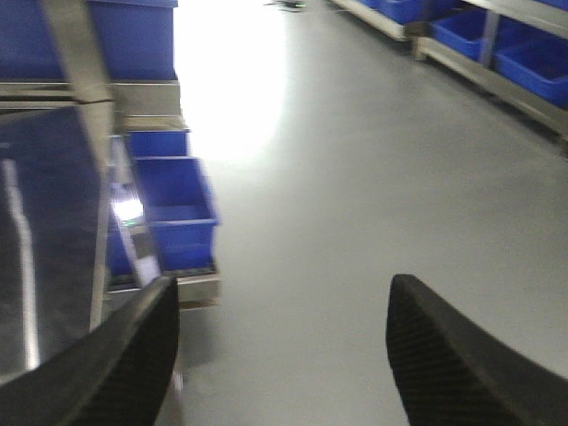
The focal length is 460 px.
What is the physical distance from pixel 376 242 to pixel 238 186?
26.47 inches

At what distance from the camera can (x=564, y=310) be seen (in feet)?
4.68

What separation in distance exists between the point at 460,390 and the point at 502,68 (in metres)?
2.76

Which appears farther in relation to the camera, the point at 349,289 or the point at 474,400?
the point at 349,289

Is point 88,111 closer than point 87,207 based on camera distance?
No

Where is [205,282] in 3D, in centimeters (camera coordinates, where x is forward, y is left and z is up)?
(124.9, 21.5, -19.0)

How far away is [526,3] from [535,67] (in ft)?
1.19

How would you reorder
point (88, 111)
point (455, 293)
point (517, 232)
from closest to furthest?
point (88, 111), point (455, 293), point (517, 232)

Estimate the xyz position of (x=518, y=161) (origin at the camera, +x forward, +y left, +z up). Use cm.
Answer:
(209.5, -107.4, 23.6)

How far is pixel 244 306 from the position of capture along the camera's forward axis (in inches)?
57.66

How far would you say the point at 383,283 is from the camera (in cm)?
153.1

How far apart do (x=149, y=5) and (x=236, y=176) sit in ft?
4.22

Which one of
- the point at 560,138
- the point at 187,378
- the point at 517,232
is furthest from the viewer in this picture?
the point at 560,138

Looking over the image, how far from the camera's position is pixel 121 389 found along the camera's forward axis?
81mm

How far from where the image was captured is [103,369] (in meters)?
0.07

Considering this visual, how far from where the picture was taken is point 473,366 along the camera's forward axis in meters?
0.08

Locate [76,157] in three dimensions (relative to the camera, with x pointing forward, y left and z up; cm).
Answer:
(65.4, 29.9, 8.1)

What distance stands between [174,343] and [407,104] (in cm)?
271.1

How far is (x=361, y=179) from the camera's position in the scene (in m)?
2.04

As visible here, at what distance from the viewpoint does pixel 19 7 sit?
0.76 metres

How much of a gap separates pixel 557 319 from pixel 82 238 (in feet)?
4.61

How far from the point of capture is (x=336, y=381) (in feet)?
4.10

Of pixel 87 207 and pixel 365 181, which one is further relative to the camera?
pixel 365 181
